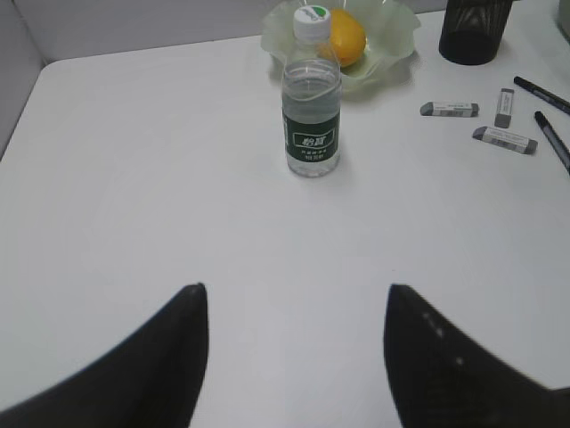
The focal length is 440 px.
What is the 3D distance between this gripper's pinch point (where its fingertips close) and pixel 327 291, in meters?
0.274

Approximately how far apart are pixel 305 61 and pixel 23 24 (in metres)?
0.465

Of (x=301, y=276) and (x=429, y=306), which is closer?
(x=429, y=306)

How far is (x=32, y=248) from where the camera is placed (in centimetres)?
44.0

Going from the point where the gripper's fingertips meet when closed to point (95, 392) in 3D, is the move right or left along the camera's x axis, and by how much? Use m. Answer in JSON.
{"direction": "left", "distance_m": 0.033}

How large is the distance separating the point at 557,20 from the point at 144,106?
2.029ft

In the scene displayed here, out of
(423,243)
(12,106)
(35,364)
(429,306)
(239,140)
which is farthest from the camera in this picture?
(12,106)

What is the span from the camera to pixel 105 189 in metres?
0.489

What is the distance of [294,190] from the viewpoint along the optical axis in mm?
470

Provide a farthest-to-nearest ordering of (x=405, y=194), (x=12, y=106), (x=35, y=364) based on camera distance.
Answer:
(x=12, y=106)
(x=405, y=194)
(x=35, y=364)

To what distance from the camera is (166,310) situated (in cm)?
10.0

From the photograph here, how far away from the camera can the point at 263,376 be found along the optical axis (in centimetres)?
34.2

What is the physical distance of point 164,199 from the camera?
473 mm

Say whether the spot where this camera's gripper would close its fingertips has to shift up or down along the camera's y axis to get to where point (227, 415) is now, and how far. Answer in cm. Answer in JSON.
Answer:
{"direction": "down", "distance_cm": 12.5}

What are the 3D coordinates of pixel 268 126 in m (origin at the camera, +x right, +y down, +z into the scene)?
(-0.021, -0.089, 0.544)

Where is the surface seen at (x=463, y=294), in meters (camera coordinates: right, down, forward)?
(0.153, 0.083, 0.377)

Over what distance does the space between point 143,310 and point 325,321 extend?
0.159 metres

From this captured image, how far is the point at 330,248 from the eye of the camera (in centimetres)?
41.8

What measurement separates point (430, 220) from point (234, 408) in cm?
24.7

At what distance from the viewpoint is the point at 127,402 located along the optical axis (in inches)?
2.66

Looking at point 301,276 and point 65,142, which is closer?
point 301,276

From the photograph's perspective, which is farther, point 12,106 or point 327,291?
point 12,106

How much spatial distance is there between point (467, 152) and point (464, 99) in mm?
98

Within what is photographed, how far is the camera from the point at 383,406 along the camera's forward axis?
1.060 ft

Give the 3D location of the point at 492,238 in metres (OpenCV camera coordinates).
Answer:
(0.194, 0.038, 0.414)

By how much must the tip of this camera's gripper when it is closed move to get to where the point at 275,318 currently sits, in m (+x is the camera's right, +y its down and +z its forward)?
(-0.011, 0.067, 0.254)

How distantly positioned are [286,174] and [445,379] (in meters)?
0.414
